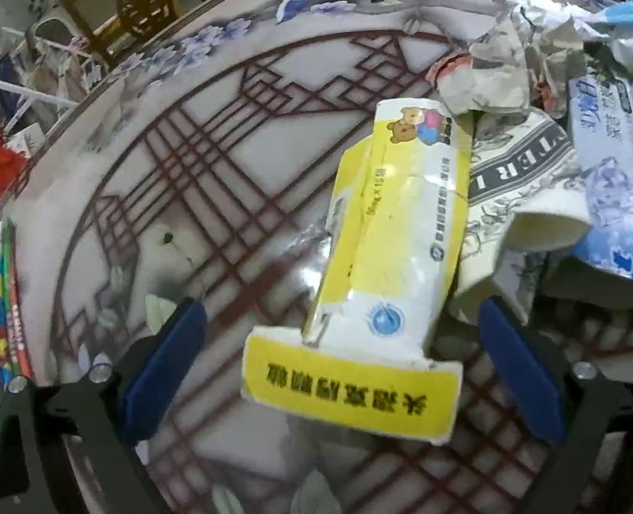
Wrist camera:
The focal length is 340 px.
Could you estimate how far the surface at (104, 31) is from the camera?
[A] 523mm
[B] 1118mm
B
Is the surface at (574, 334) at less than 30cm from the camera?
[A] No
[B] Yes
B
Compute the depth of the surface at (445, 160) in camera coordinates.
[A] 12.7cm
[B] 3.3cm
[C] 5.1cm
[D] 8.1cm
A
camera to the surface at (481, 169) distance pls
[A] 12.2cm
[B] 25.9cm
A
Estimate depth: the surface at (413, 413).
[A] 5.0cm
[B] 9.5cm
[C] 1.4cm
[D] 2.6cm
B
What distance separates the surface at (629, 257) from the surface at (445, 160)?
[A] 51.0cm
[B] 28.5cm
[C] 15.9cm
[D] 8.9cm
D
